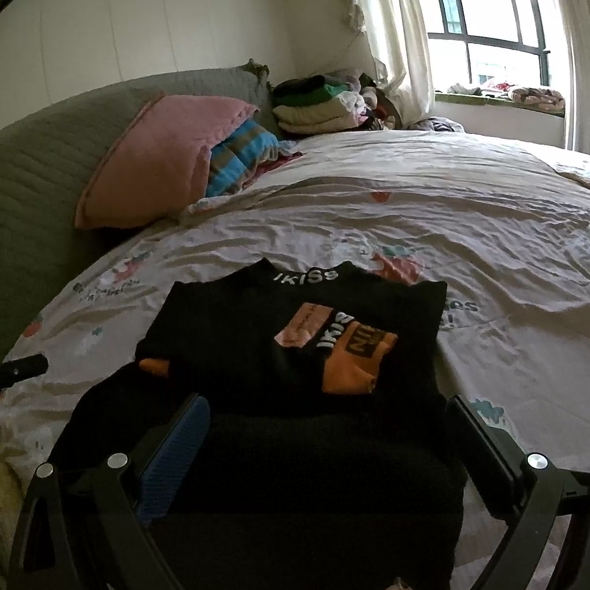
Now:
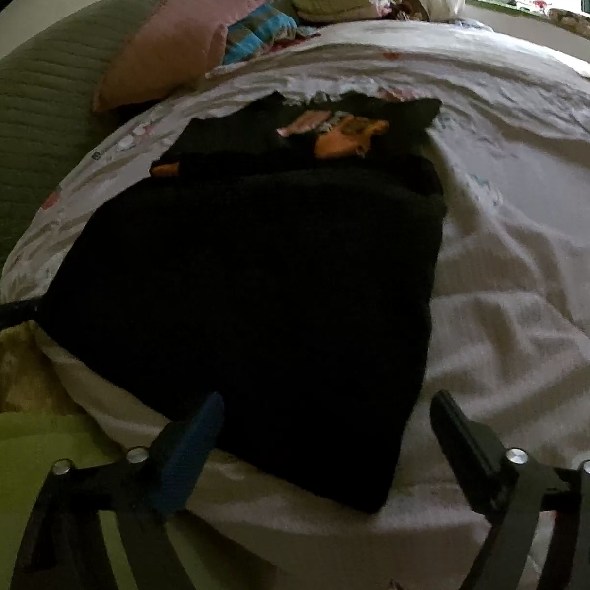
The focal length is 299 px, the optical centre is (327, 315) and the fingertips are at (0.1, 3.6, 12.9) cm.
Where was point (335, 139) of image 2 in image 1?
[342, 364]
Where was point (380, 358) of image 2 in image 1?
out of view
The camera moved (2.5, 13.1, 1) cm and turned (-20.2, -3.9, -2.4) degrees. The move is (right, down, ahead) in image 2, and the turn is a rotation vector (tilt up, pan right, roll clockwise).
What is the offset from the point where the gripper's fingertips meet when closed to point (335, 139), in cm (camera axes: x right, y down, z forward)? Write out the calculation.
Match in image 1: (342, 364)
Lens distortion: too large to triangulate
Estimated depth ≈ 26.8 cm
Right of the camera ≈ 0.8 cm
Down from the camera ≈ -18.1 cm
From the fingertips = (right, down, depth) - fingertips = (0.8, -18.1, 26.8) - (0.1, 3.6, 12.9) = (0.7, -21.7, 13.9) cm
Would the fingertips close on that exact spot? no
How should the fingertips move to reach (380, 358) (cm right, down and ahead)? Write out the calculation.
Match in image 1: out of view, so can't triangulate
Estimated depth ≈ 14.3 cm
Right of the camera = (x - centre x) · depth / focal length = (380 - 327) · 14.3 / 299 = 2.5 cm
Down from the camera = (y - centre y) · depth / focal length = (358 - 315) · 14.3 / 299 = 2.1 cm
From the fingertips = (right, down, depth) - fingertips = (2.5, 2.1, 14.3) - (0.1, 3.6, 12.9) = (2.4, -1.5, 1.4) cm
Would the fingertips close on that exact spot? no
